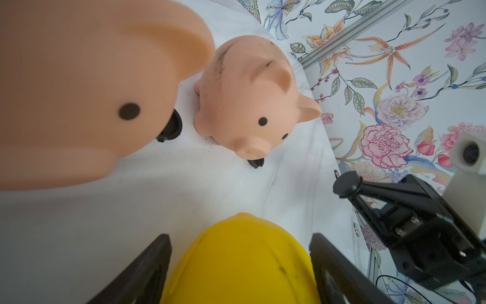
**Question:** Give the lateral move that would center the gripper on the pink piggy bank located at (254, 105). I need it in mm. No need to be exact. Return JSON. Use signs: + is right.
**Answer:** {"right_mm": 10}

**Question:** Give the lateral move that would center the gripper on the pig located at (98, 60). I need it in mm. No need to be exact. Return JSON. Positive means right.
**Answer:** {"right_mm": -42}

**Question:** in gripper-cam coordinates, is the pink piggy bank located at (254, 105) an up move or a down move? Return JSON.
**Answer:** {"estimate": "up"}

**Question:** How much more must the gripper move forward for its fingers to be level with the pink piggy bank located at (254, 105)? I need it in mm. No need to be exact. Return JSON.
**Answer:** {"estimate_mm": 74}

